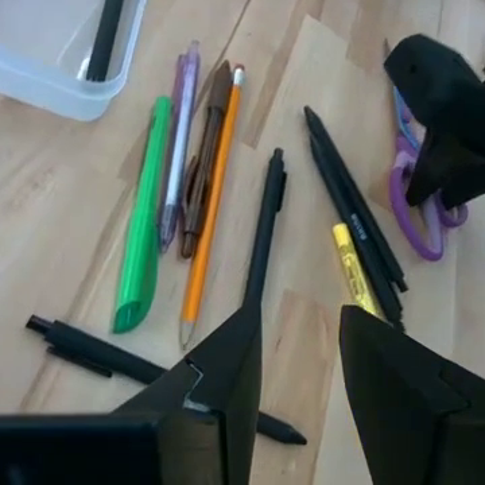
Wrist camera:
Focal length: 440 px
If the picture were rotated 270 degrees clockwise, would the green marker @ x=138, y=287 appear above or below the yellow marker @ x=359, y=288?
A. below
B. above
Answer: A.
If you rotated the image a full 360 degrees, which side of the green marker @ x=138, y=287 would the yellow marker @ x=359, y=288 be on, right or left?
A. right
B. left
Answer: A.
